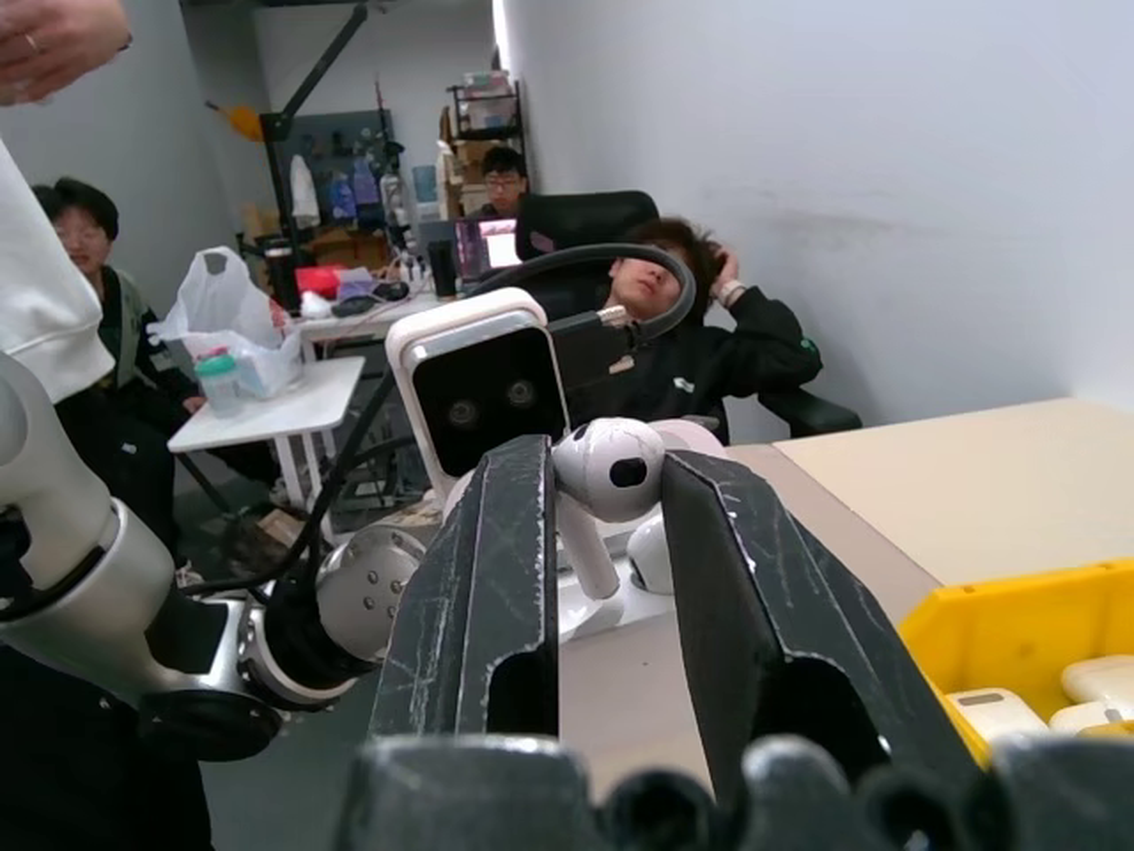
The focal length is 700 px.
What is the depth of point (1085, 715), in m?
0.340
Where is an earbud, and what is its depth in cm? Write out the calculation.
Location: (608, 461)
Edges: (608, 419), (608, 522)
Size in the image = 522 - 419 = 103 px
Actual size ≈ 1.5 cm
Distance = focal length × actual size / size in the image = 700 × 1.5 / 103 = 10.2 cm
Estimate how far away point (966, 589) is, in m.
0.379
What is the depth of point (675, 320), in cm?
23.1
